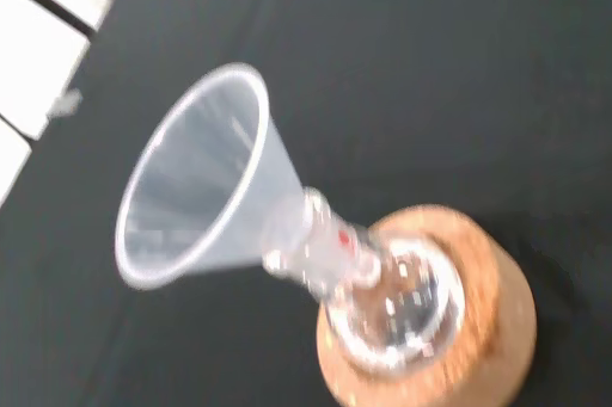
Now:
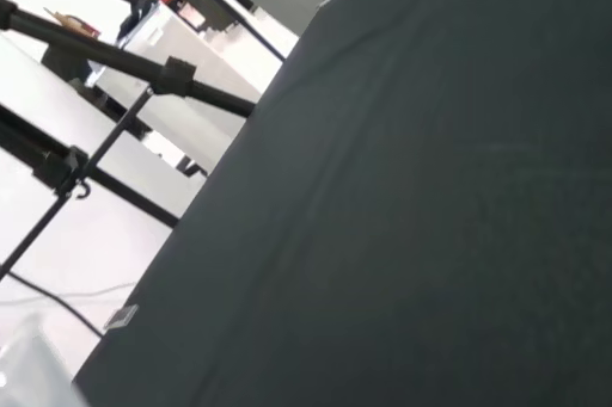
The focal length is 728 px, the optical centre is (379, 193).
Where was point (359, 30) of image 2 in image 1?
out of view
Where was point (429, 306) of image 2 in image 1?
[406, 94]
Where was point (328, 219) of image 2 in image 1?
[290, 20]
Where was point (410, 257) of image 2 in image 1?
[382, 55]
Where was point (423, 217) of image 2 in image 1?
[391, 22]
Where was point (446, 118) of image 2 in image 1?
out of view
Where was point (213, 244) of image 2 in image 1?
[159, 38]
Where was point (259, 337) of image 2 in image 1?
hidden
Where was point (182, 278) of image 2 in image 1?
[130, 70]
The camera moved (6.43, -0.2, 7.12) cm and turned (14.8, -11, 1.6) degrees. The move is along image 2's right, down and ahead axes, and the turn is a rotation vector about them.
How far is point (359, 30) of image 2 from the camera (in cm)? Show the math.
Same point in image 1: out of view, so can't triangulate
Estimated depth ≈ 64.4 cm
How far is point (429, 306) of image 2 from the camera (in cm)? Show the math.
Same point in image 1: (406, 94)
Lens distortion: small
Corrected for the turn = (406, 94) rotated by (-14.8, 11, -1.6) degrees = (549, 281)
Parallax in x = 549 - 429 = 120 px
Pixels from centre = 549 - 379 = 170 px
Depth = (focal length × move right - pixels from centre × move ahead) / parallax = (728 × 6.43 - 170 × 7.12) / 120 = (4681.04 - 1210.4) / 120 = 3470.64 / 120 = 28.9 cm
